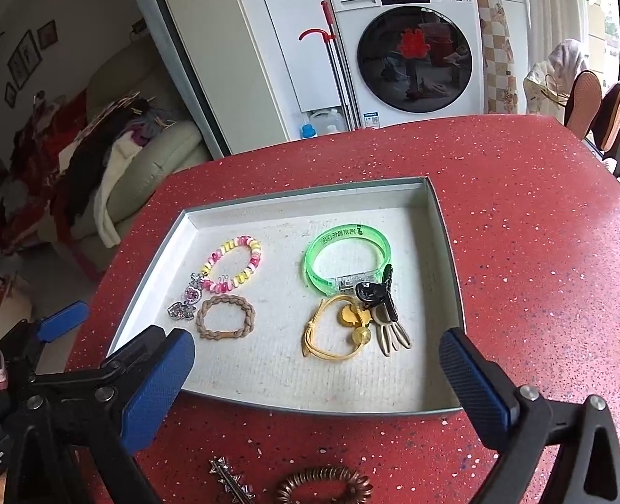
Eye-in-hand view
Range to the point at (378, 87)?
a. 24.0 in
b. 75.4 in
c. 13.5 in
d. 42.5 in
d. 42.5 in

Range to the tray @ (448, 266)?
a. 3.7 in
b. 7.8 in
b. 7.8 in

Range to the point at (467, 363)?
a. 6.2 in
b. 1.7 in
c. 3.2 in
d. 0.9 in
c. 3.2 in

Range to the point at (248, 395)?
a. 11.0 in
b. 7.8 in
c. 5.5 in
b. 7.8 in

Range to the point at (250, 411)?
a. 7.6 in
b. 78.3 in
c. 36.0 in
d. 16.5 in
a. 7.6 in

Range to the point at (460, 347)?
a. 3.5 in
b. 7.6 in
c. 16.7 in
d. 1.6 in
a. 3.5 in

